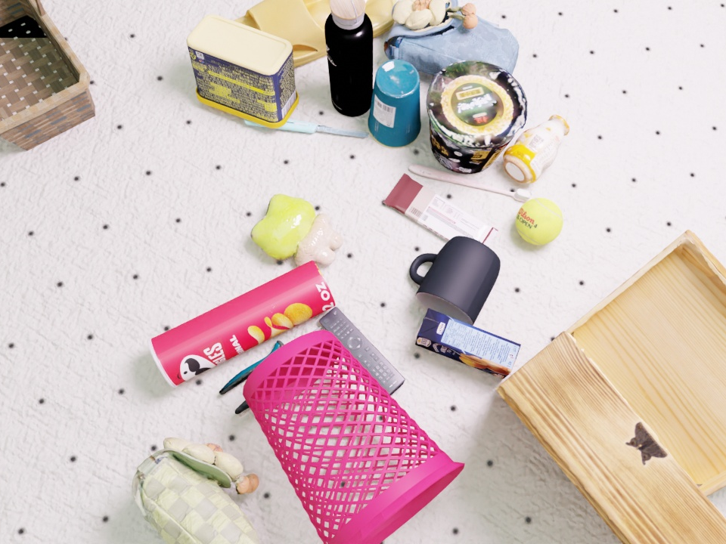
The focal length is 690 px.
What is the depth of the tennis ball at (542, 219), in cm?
96.0
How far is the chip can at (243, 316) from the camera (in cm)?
87.3
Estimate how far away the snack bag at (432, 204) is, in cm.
97.4
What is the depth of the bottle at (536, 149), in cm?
99.6
